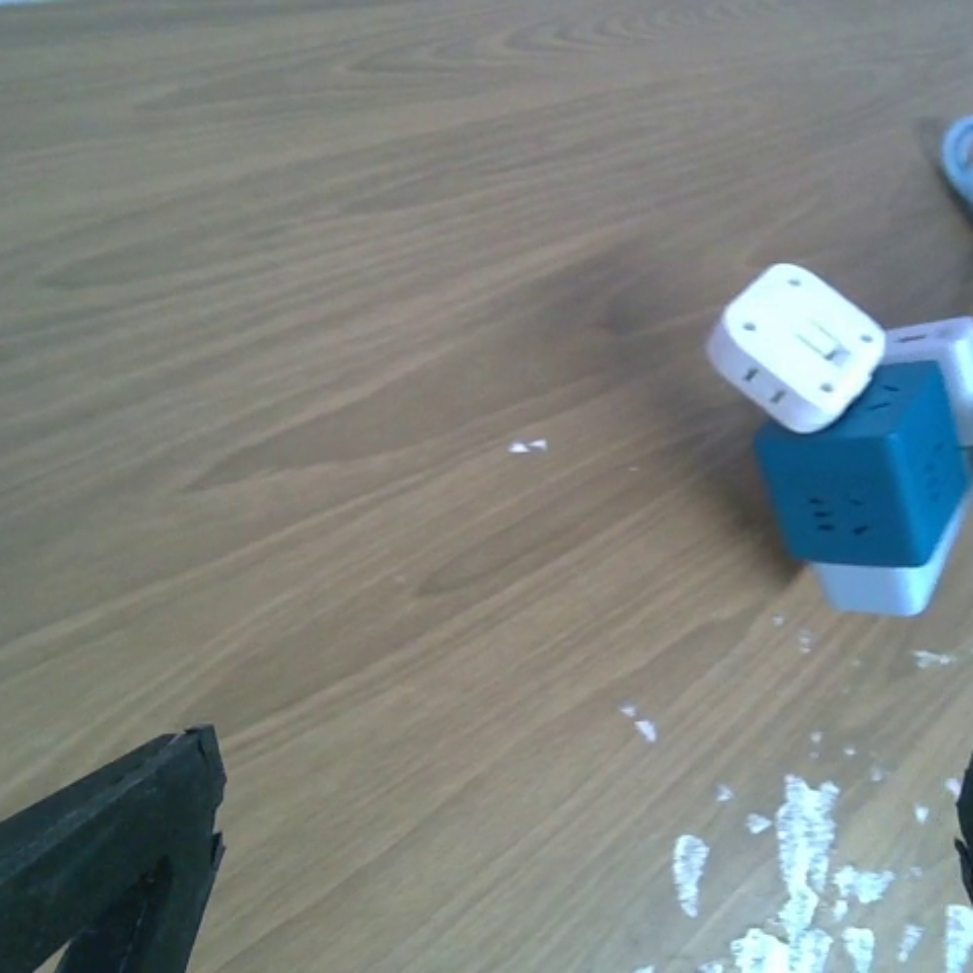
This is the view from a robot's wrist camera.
100 millimetres wide hole, the blue socket block near column 864, row 491 pass or not
Return a boolean.
Answer: true
Quick check: width of the white adapter near column 793, row 343?
Answer: 57 millimetres
How far away from the viewer does the blue socket block near column 864, row 491 sit?
Answer: 292 millimetres
